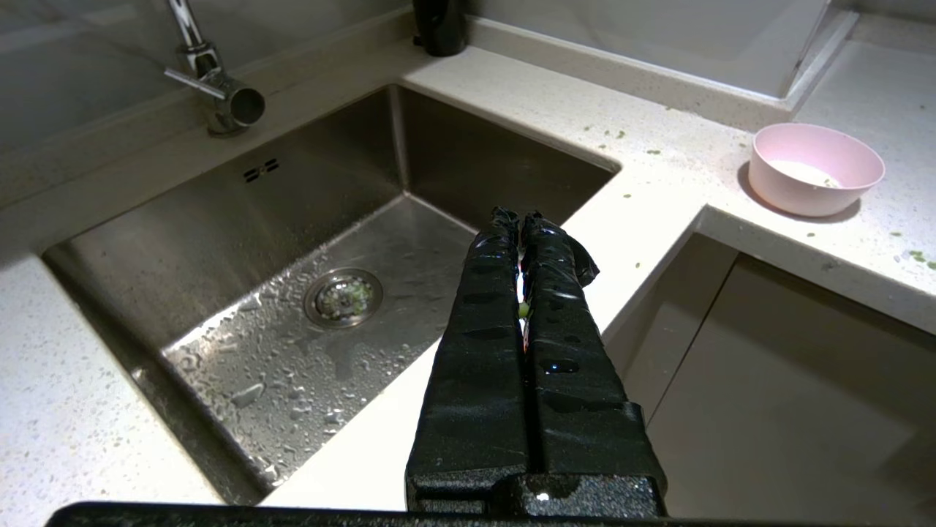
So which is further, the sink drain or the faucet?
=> the sink drain
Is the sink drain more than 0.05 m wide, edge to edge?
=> yes
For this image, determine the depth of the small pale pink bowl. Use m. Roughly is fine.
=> 0.54 m
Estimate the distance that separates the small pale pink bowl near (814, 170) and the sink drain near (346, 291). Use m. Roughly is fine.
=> 0.62 m
